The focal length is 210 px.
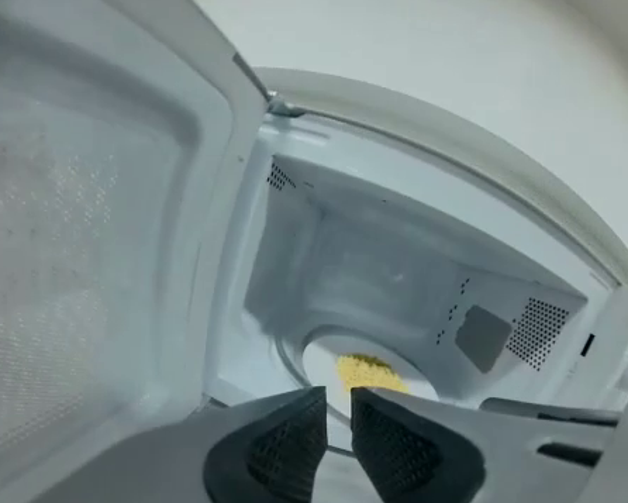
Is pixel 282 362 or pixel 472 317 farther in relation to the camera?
pixel 472 317

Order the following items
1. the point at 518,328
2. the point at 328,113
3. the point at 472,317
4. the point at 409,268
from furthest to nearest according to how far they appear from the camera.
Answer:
the point at 409,268 → the point at 472,317 → the point at 518,328 → the point at 328,113

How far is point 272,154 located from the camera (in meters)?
0.137

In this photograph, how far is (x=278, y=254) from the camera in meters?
0.288

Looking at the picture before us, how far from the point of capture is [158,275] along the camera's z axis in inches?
3.86

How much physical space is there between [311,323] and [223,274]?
20.9cm

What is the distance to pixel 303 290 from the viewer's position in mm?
400

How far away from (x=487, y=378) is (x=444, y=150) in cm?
25.1

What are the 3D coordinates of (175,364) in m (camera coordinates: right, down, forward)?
(-0.094, 0.070, 0.117)

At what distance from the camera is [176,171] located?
90 millimetres

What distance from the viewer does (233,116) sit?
10.1 cm

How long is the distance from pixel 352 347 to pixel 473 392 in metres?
0.169

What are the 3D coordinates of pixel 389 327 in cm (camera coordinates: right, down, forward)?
(14.5, 14.6, 37.5)

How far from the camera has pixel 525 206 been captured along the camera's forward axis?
103 millimetres

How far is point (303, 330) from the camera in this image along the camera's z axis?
0.935 feet

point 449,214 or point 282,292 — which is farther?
point 282,292

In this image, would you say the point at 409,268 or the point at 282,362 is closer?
the point at 282,362

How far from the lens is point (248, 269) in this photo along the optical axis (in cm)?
16.3

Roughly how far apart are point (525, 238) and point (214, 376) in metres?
0.259

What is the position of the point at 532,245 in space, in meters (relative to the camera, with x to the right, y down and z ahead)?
(0.147, -0.010, 0.103)

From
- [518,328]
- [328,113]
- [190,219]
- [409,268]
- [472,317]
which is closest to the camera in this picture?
[190,219]

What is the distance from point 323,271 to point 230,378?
10.61 inches

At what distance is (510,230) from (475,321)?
8.35 inches
